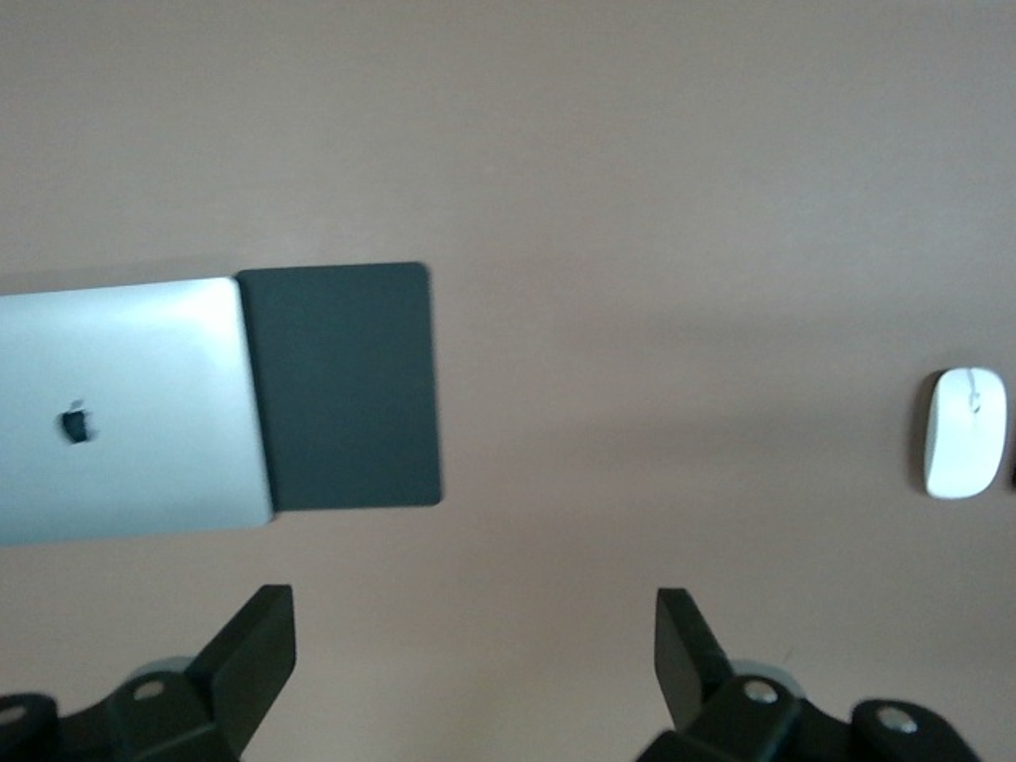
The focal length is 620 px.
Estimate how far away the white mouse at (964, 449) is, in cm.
53.9
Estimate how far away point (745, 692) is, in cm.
10.4
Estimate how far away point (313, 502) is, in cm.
53.2
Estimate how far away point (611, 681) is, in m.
0.56
